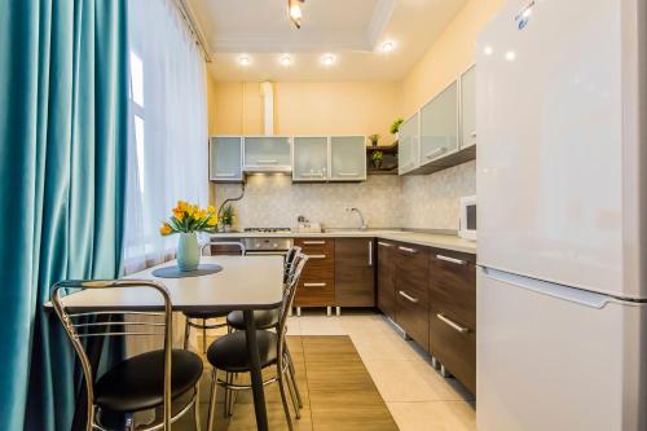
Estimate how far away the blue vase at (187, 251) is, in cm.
162.7
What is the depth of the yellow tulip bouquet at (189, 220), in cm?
162.1
